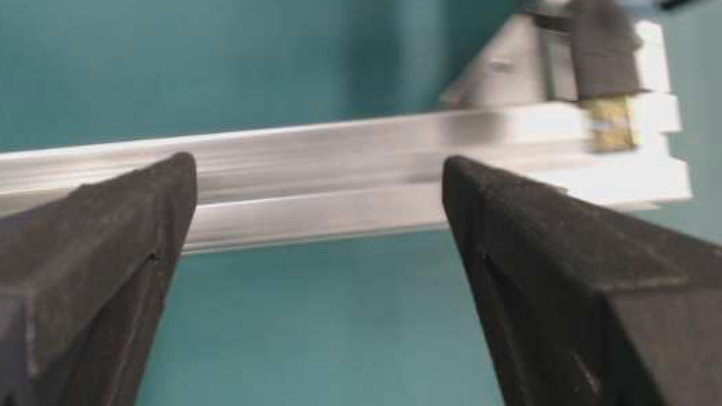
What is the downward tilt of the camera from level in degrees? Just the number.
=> 82
